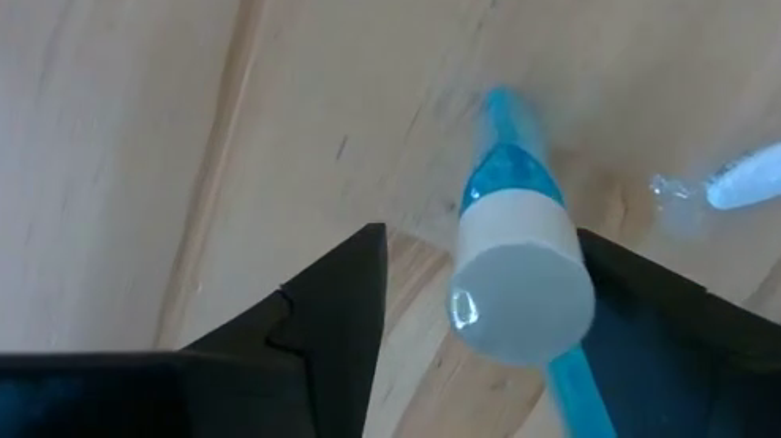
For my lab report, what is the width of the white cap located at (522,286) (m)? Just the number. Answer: 0.020
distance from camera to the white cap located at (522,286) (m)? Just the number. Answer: 0.076
